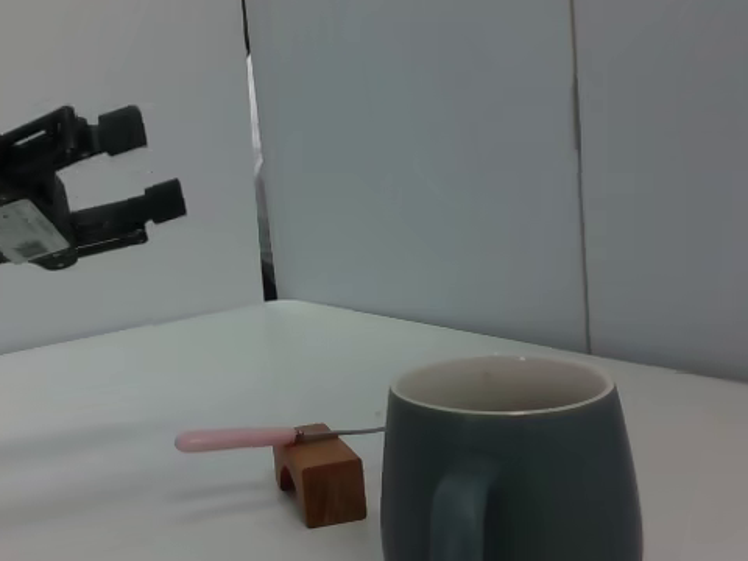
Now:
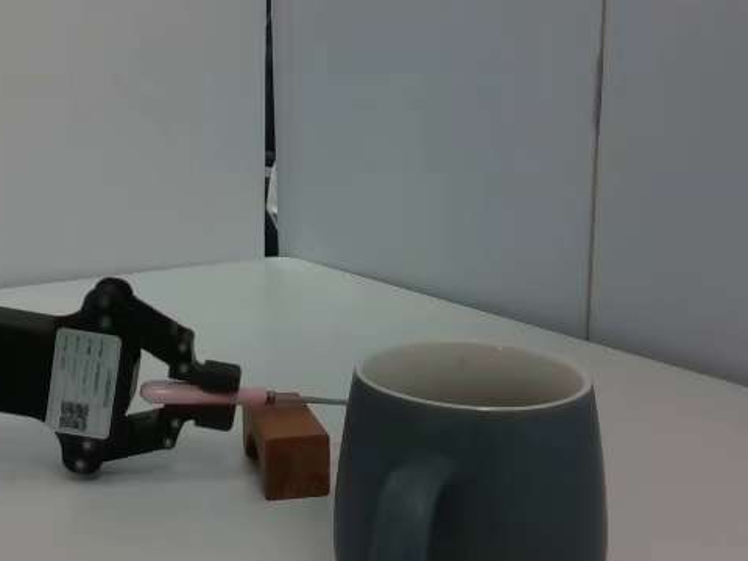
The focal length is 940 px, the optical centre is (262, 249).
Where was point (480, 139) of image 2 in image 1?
[467, 169]
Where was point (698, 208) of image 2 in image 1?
[684, 216]
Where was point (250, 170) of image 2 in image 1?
[242, 214]
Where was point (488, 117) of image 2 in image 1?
[473, 148]
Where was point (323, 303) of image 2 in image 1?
[328, 340]
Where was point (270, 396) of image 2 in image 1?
[299, 433]
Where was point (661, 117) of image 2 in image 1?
[639, 134]
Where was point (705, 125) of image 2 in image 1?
[682, 138]
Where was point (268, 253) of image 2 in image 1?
[267, 297]
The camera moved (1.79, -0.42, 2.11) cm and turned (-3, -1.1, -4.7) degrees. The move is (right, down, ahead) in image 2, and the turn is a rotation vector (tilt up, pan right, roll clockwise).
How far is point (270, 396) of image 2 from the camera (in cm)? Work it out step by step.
Same point in image 1: (299, 433)
Lens distortion: small
Without the rotation = (299, 433) rotated by (3, 1.1, 4.7) degrees = (304, 386)
Disparity in x = 304 - 270 = 34 px
Pixels from centre = 304 - 262 = 42 px
Depth = (focal length * move right - pixels from centre * move ahead) / disparity = (940 * 1.79 - 42 * 2.11) / 34 = (1682.6 - 88.62) / 34 = 1593.98 / 34 = 46.9 cm
